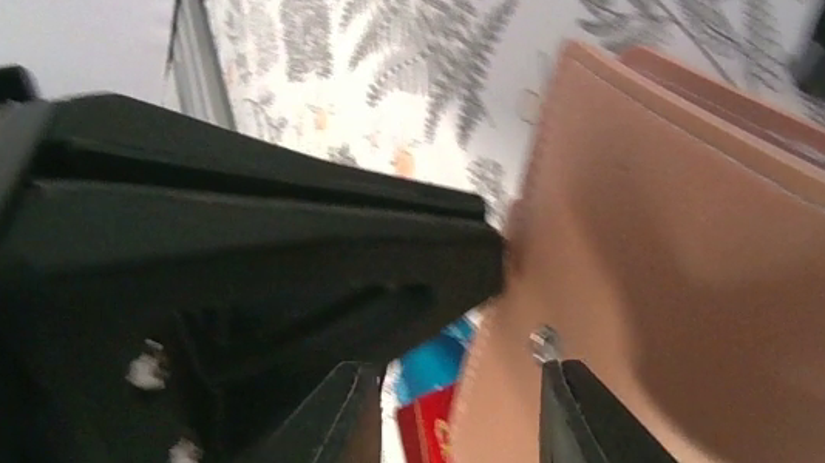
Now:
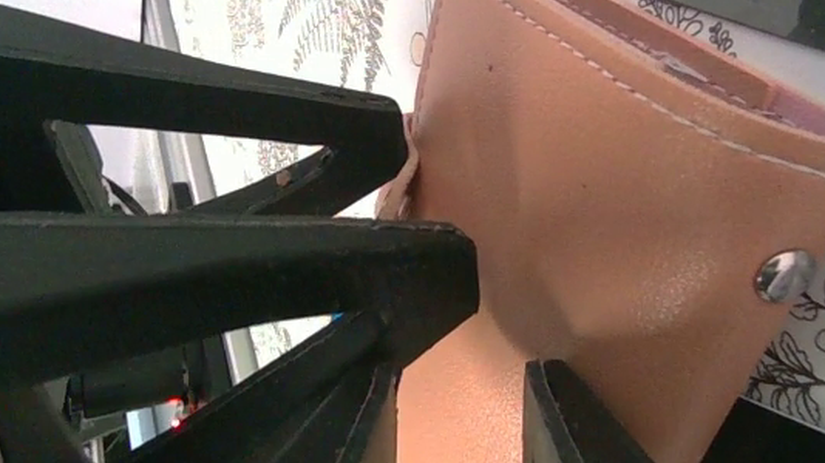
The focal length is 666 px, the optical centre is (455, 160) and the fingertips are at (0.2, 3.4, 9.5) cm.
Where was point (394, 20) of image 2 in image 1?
[501, 75]
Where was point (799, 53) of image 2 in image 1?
out of view
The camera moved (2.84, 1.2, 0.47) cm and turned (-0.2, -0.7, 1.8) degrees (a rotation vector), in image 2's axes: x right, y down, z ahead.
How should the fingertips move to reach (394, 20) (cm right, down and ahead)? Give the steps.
In image 1: (501, 75)
Lens distortion: small
With the camera's turn undone = (501, 75) rotated by (0.2, 0.7, -1.8) degrees = (506, 71)
Disparity in x = 506 - 394 = 112 px
Pixels from centre = 506 - 455 = 51 px
Depth = (focal length * move right - pixels from centre * move ahead) / disparity = (666 * 2.84 - 51 * 0.47) / 112 = (1891.44 - 23.97) / 112 = 1867.47 / 112 = 16.7 cm
Right of the camera = (x - centre x) * depth / focal length = (394 - 455) * 16.7 / 666 = -1.5 cm
Down from the camera = (y - centre y) * depth / focal length = (20 - 160) * 16.7 / 666 = -3.5 cm
Offset = (right, down, depth) - fingertips = (-1.5, -3.5, 16.7) - (0.2, 3.4, 9.5) = (-1.7, -6.9, 7.2) cm
Would closing now pinch that exact spot? no
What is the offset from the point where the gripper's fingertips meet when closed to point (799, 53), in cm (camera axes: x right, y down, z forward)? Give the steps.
In image 1: out of view, so can't triangulate
Estimated depth ~ 7.7 cm
Right of the camera = (x - centre x) * depth / focal length = (799 - 455) * 7.7 / 666 = 4.0 cm
Down from the camera = (y - centre y) * depth / focal length = (53 - 160) * 7.7 / 666 = -1.2 cm
Offset = (right, down, depth) - fingertips = (4.0, -1.2, 7.7) - (0.2, 3.4, 9.5) = (3.8, -4.6, -1.8) cm
Would closing now pinch that exact spot? no
